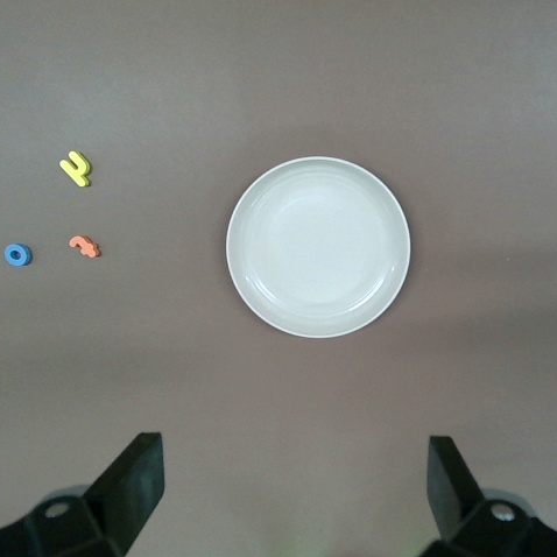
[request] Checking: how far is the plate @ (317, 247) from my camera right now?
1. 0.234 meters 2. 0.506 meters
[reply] 2.
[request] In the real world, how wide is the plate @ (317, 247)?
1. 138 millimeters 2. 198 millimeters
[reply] 2.
